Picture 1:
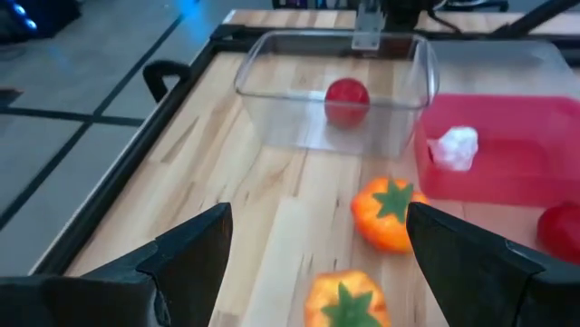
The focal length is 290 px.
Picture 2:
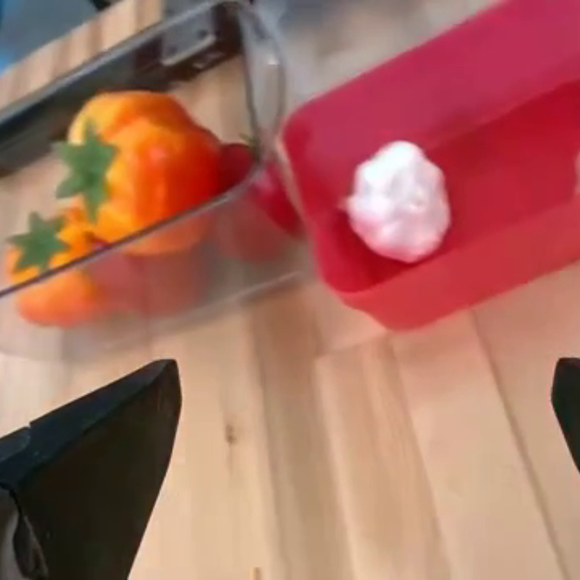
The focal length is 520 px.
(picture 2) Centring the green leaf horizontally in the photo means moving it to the right.
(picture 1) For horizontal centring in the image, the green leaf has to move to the left.
